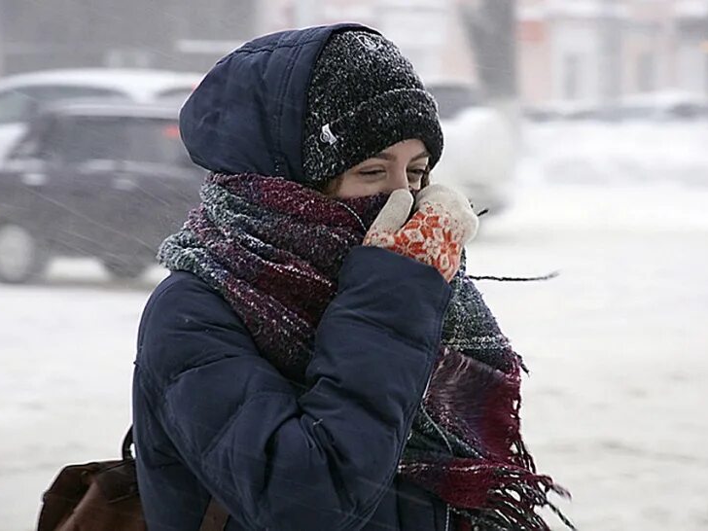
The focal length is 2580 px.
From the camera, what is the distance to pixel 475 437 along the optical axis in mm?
2879

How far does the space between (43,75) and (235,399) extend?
12644 millimetres

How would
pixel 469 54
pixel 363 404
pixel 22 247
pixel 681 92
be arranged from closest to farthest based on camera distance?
pixel 363 404, pixel 22 247, pixel 469 54, pixel 681 92

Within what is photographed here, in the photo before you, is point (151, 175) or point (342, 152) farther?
point (151, 175)

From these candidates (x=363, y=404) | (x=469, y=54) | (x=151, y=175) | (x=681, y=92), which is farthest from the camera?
(x=681, y=92)

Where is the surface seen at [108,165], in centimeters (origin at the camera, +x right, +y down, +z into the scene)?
(-112, -45, 1170)

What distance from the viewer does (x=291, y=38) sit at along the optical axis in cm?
269

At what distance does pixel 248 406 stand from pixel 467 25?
1478cm

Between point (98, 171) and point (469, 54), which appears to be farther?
point (469, 54)

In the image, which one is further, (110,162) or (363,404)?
(110,162)

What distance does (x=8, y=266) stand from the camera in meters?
13.2

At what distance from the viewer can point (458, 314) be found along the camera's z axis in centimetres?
281

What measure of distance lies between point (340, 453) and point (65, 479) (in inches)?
23.5

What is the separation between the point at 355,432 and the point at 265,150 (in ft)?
1.24

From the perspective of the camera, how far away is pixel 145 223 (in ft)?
27.3

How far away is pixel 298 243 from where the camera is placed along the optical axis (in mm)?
2631

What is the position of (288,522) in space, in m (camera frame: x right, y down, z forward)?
(-0.06, 0.24, 2.45)

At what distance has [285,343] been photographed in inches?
102

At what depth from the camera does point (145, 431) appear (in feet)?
8.72

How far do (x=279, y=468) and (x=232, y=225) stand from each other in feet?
1.18

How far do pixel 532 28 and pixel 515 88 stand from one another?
116cm

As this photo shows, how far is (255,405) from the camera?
244 centimetres

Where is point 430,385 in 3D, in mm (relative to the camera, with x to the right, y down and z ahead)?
(83, 131, 2810)
